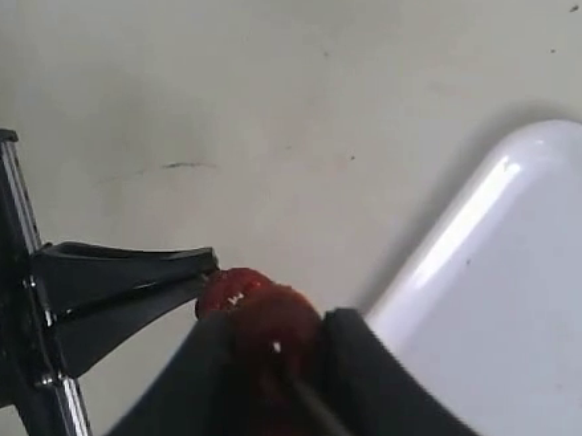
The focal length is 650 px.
Going by depth from the camera, is the surface at (516, 77) the nearer one relative to the surface at (330, 269)?
Yes
what depth is the surface at (302, 228) at
369 mm
Give me the depth of the surface at (321, 390).
113 mm
